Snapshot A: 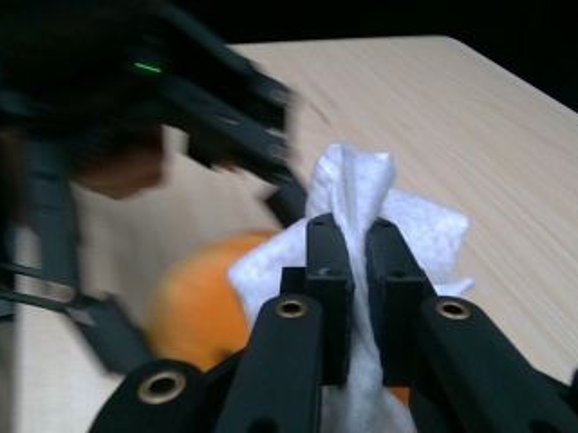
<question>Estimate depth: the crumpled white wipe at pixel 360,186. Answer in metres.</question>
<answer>0.098 metres</answer>
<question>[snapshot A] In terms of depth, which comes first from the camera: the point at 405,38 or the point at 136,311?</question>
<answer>the point at 136,311</answer>
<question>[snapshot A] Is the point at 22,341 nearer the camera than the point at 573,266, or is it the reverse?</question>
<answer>the point at 22,341</answer>
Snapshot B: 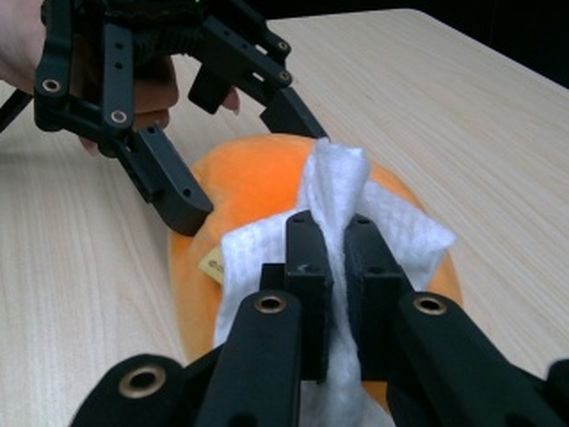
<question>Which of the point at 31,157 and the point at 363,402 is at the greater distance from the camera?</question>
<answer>the point at 31,157</answer>
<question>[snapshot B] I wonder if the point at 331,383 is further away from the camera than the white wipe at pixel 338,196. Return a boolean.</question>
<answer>false</answer>
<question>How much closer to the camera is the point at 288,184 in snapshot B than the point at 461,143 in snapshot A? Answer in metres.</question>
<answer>0.273 metres</answer>
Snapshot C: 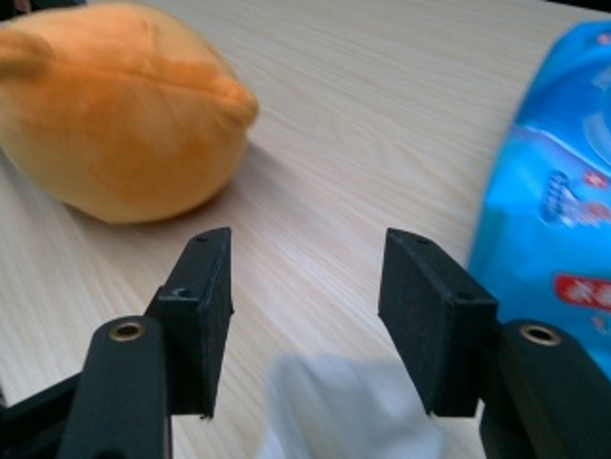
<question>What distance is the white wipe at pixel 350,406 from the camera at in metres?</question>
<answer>0.160 metres</answer>
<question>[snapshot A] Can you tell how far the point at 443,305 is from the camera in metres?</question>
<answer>0.067 metres</answer>
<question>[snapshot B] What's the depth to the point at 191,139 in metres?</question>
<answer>0.326 metres</answer>
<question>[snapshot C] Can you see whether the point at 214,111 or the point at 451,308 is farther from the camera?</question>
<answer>the point at 214,111</answer>
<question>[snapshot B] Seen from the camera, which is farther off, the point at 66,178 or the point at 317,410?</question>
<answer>the point at 66,178</answer>
